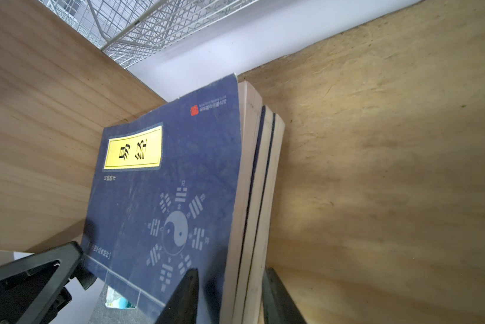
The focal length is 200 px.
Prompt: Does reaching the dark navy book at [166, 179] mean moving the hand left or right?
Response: left

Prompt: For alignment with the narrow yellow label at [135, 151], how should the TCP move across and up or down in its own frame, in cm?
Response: left by 7.8; up by 2.2

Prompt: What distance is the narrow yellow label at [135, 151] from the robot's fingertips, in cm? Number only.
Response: 12.4

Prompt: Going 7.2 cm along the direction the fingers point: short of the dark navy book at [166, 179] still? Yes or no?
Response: No

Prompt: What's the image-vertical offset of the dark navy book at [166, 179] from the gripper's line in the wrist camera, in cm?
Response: up by 1.8

